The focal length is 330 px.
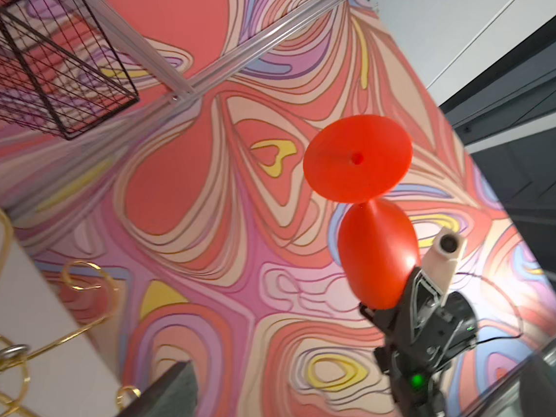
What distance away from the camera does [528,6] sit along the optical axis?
1486 mm

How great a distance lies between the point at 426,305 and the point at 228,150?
0.61 metres

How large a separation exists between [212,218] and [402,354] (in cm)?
55.4

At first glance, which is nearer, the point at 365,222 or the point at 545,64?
the point at 365,222

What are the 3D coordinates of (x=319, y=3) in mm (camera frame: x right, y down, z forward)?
(103, -469, 781)

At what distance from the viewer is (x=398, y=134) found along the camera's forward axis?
0.21 meters

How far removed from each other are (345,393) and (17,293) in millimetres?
699

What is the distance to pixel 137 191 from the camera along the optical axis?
85.0 centimetres

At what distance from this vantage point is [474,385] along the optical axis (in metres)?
0.77

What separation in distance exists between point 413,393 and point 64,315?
71.1 cm

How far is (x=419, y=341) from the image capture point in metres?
0.32

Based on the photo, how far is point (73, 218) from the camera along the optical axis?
869 millimetres

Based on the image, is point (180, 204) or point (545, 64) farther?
point (545, 64)

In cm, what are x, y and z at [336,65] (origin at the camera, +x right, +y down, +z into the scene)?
(14.8, -33.5, 79.3)

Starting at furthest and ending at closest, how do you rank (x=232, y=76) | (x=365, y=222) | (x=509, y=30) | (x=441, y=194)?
(x=509, y=30) → (x=232, y=76) → (x=441, y=194) → (x=365, y=222)

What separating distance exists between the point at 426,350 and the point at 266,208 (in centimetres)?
54.6

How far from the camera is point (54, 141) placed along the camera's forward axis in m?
0.76

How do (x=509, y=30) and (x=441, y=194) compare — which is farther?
(x=509, y=30)

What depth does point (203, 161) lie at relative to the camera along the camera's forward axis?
32.74 inches

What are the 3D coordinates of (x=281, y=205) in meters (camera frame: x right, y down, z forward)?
(0.017, -0.007, 0.809)

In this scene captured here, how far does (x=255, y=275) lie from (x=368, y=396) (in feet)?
1.29

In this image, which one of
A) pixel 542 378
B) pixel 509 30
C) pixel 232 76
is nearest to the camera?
pixel 542 378

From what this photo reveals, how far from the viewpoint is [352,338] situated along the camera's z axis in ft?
2.61
